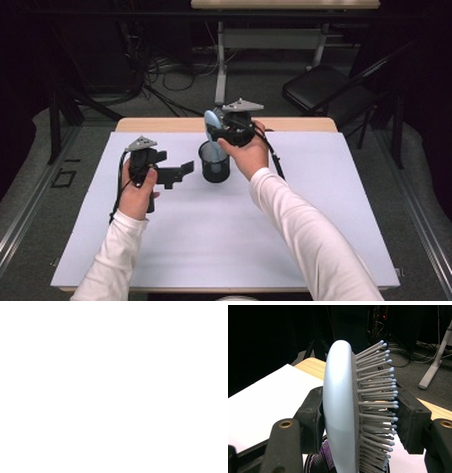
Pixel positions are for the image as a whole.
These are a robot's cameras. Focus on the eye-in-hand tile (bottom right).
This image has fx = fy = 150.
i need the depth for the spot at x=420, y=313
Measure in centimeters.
124.0

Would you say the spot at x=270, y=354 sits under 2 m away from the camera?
yes

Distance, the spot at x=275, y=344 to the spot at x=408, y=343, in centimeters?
123.1

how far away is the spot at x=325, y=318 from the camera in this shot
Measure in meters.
1.376

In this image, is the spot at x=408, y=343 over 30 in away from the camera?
yes

